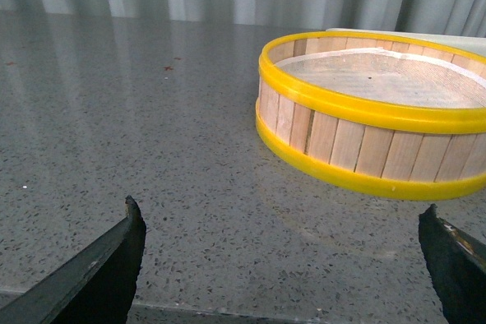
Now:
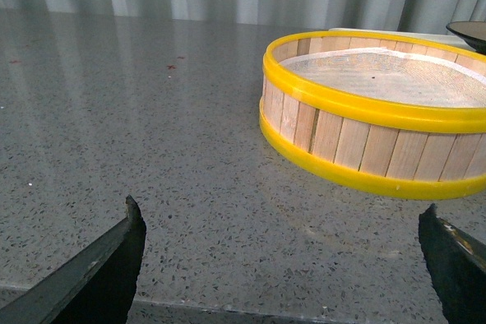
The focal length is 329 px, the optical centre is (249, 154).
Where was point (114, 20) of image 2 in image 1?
[112, 22]
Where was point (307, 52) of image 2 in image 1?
[303, 52]
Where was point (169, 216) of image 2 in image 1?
[164, 218]
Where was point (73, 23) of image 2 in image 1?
[70, 24]
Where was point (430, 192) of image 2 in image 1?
[426, 193]
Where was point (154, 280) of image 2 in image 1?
[148, 282]
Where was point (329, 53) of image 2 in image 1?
[325, 53]
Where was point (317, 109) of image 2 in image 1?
[312, 110]
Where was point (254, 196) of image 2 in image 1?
[250, 198]
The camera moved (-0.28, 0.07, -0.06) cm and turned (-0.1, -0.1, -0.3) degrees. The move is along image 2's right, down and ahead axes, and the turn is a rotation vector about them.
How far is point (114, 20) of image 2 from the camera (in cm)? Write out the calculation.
Same point in image 1: (112, 22)
Lens distortion: small
With the camera's turn undone = (112, 22) rotated by (0.1, 0.1, 0.3) degrees = (113, 21)
Parallax in x = 113 - 114 = -1 px, too small to triangulate
Estimated depth ≈ 74.8 cm
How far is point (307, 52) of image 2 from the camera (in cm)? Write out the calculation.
Same point in image 1: (303, 52)
Lens distortion: small
With the camera's turn undone = (303, 52) rotated by (0.1, 0.1, 0.3) degrees = (304, 52)
Parallax in x = 304 - 307 = -3 px, too small to triangulate
Estimated depth ≈ 37.0 cm
